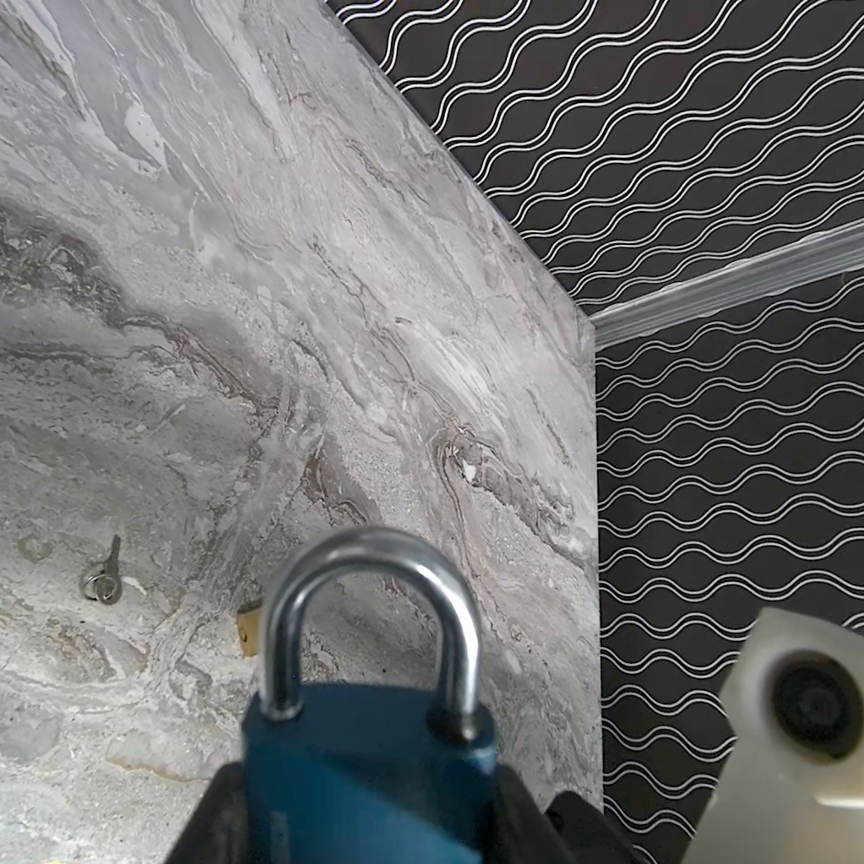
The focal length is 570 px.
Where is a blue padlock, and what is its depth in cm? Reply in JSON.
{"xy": [366, 762], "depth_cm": 7.9}
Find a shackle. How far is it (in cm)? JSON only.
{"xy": [383, 551], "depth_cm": 7.6}
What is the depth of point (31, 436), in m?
0.270
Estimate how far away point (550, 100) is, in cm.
57.7
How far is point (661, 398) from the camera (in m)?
0.792
